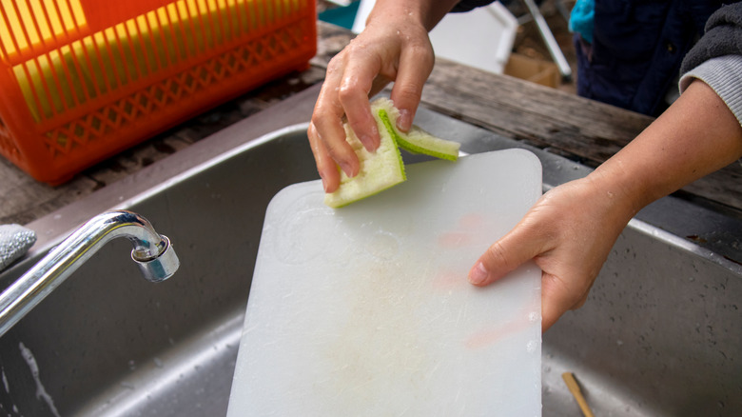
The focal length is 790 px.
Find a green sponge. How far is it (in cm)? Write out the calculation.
Pixel: (385, 156)
Edge pixels: (324, 201), (422, 129)
Size in the image = √((422 - 324)² + (201 - 129)²) = 122 px
True size ≈ 9.5 cm
Depth = focal length · true size / size in the image = 790 · 9.5 / 122 = 61.5 cm
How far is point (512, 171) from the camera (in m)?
0.63
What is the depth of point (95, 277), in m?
0.67
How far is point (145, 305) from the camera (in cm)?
70.9
